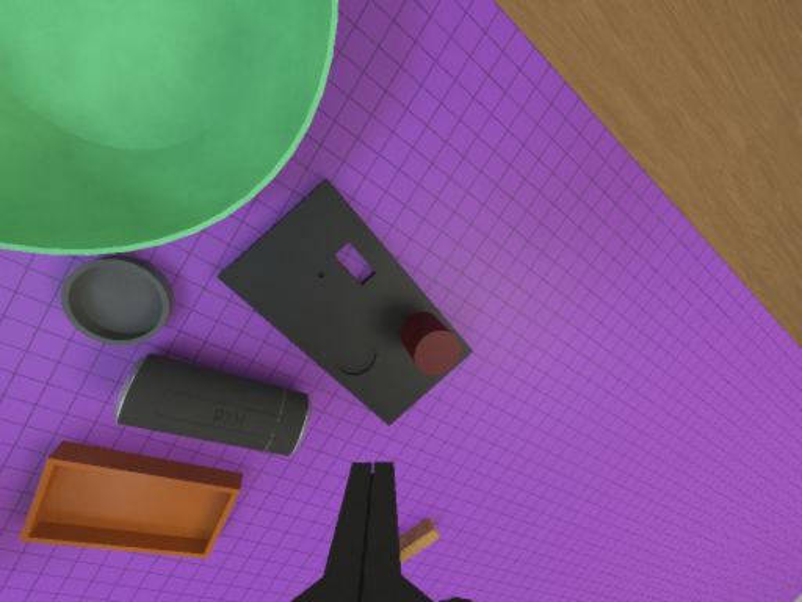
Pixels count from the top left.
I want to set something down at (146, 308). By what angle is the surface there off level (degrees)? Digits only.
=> 0
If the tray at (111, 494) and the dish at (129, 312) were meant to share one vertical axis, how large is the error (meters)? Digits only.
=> 0.188
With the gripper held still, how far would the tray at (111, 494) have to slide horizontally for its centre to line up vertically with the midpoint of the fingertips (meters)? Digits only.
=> 0.246
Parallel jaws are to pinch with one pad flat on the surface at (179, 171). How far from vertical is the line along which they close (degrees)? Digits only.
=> 41
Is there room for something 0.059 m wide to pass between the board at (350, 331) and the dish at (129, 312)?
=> no
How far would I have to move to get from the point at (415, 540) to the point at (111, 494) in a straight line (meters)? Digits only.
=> 0.307
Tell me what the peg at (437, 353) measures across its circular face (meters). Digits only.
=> 0.041
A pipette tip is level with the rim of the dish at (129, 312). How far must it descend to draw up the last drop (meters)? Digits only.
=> 0.013
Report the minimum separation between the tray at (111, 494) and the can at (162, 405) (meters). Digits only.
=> 0.054
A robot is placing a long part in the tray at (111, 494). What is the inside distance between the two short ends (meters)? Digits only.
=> 0.134
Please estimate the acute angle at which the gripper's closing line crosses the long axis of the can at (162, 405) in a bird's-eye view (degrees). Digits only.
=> 28
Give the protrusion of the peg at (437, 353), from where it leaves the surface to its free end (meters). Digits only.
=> 0.045
